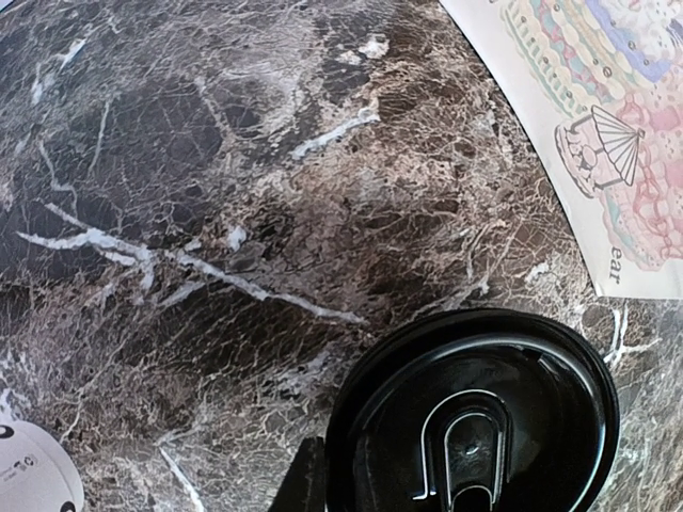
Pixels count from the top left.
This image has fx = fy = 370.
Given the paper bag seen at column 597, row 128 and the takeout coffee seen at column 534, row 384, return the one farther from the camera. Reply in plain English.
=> The paper bag, I'd say.
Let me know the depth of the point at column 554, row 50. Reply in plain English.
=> The camera is 11.6 cm from the point at column 554, row 50.
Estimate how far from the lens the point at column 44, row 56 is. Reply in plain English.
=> Estimated at 13.7 cm.
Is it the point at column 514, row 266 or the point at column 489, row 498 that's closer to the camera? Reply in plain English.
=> The point at column 489, row 498, by the look of it.
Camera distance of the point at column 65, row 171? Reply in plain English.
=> Approximately 13.6 cm.
